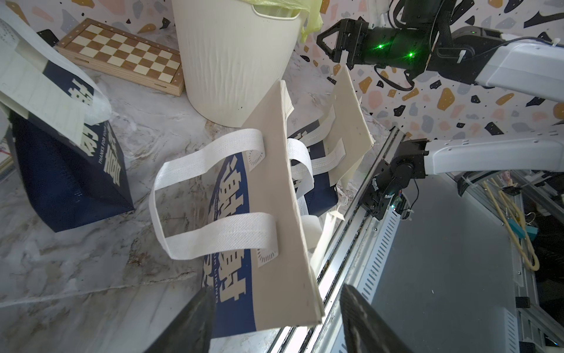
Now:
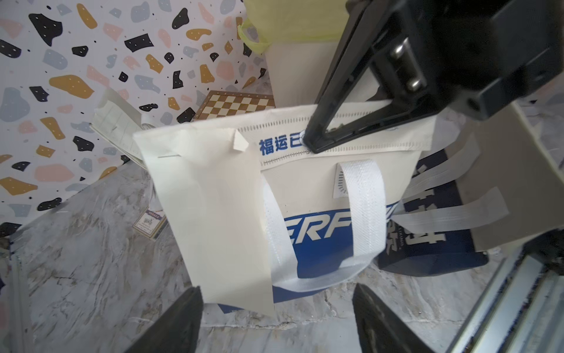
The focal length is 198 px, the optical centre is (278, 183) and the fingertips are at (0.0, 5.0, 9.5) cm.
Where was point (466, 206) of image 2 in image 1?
[327, 157]
